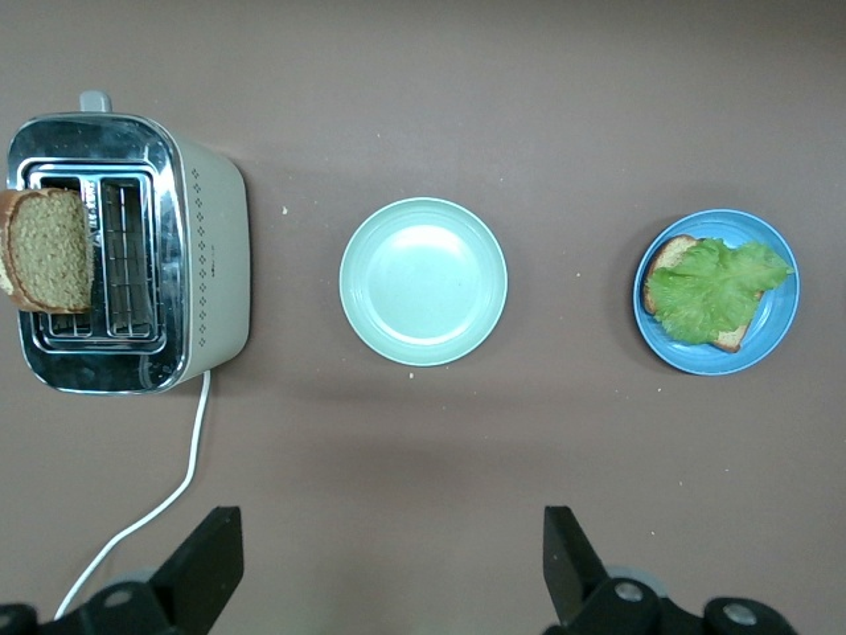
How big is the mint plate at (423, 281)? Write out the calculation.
Physical size ~ 19.9 cm
Edges: (363, 341), (482, 222)
Apparent size = sqrt((482 - 363)**2 + (341 - 222)**2) = 168 px
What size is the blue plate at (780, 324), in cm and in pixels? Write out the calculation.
Physical size ~ 19.8 cm
Edges: (632, 293), (800, 293)
Apparent size = 800 - 632 = 168 px
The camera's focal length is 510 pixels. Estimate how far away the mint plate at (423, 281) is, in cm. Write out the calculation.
Distance from the camera = focal length * physical size / apparent size = 510 * 19.9 / 168 = 60.4 cm
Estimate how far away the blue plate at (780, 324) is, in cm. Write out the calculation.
Distance from the camera = focal length * physical size / apparent size = 510 * 19.8 / 168 = 60.1 cm
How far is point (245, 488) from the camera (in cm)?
66.3
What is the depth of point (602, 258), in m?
0.62
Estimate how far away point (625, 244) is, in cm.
62.3
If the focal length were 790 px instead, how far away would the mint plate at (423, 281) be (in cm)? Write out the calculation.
Distance from the camera = focal length * physical size / apparent size = 790 * 19.9 / 168 = 93.6 cm
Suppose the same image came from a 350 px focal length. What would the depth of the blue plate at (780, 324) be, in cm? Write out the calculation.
Distance from the camera = focal length * physical size / apparent size = 350 * 19.8 / 168 = 41.2 cm
